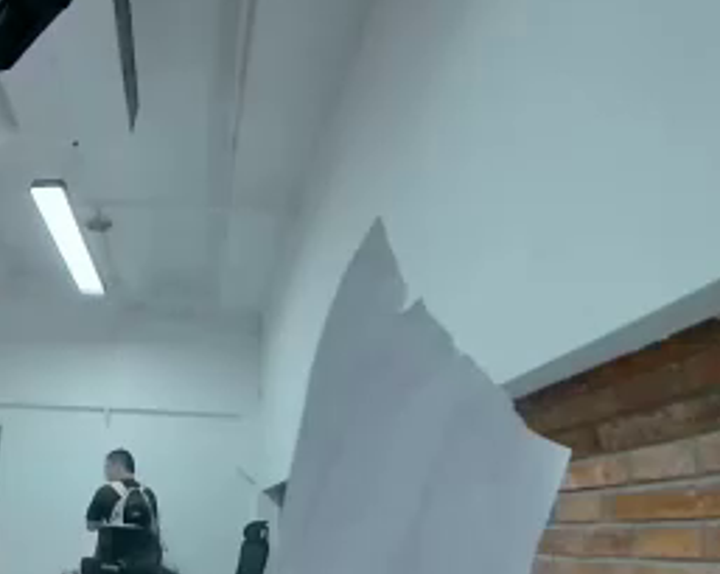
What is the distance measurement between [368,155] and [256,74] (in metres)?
0.900

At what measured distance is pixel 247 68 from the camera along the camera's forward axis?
210.8 centimetres

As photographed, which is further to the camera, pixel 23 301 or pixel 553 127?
pixel 23 301

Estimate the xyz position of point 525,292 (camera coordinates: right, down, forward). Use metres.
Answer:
(0.291, 0.001, 0.764)

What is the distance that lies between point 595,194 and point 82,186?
10.129 ft

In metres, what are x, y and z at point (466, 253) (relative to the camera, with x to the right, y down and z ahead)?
(0.233, -0.078, 0.974)

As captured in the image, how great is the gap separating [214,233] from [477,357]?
2792 millimetres

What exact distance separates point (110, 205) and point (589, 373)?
3.156m

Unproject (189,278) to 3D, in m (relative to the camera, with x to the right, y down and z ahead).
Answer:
(-1.529, -0.134, 3.722)

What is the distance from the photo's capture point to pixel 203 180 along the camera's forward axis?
280.3 cm

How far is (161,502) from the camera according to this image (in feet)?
10.017

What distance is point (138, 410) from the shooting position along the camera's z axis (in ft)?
11.355

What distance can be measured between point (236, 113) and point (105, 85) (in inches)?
28.87

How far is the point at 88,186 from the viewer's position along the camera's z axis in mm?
2694

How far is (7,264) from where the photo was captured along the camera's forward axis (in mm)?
3327

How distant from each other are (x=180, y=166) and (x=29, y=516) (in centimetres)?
324.5

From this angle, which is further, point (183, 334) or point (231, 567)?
point (183, 334)

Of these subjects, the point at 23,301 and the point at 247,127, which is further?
the point at 23,301

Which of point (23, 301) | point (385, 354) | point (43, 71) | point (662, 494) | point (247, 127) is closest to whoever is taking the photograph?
point (385, 354)

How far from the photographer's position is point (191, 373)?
3.823 metres

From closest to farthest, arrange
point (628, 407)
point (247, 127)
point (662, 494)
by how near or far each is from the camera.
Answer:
point (662, 494), point (628, 407), point (247, 127)

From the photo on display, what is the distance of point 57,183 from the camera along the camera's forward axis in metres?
2.168

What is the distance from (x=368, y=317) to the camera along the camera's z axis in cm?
12.4
